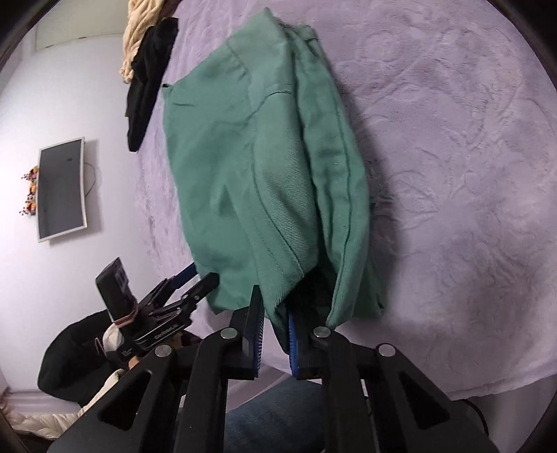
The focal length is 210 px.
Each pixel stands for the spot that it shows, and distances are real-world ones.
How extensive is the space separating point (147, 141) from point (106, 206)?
105.8 cm

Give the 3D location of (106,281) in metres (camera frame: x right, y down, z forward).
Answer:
(-0.181, 0.047, 0.178)

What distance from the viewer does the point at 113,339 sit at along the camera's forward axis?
179mm

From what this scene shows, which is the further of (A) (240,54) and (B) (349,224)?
(A) (240,54)

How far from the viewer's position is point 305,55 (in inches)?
3.92

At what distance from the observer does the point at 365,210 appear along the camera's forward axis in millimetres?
94

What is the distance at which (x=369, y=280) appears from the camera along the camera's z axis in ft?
0.392

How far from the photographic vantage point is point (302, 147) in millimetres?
98

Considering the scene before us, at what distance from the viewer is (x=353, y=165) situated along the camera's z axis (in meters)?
0.096

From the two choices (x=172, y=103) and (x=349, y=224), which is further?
(x=172, y=103)

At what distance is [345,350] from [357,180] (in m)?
0.075

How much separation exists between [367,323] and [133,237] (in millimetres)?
1592

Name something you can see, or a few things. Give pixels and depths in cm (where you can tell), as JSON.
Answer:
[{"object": "cream knit", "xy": [134, 32]}, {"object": "garment", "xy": [265, 167], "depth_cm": 10.2}, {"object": "wall screen", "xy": [63, 188]}]

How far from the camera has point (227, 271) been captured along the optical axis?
21.5 centimetres

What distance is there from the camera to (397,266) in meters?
0.116

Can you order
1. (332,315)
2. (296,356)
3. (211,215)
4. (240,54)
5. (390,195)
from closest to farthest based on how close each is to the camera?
(296,356) < (332,315) < (390,195) < (240,54) < (211,215)

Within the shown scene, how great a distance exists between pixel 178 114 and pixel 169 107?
31 mm

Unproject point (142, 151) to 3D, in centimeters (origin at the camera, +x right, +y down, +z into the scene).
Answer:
(-43.3, -28.7, 57.4)
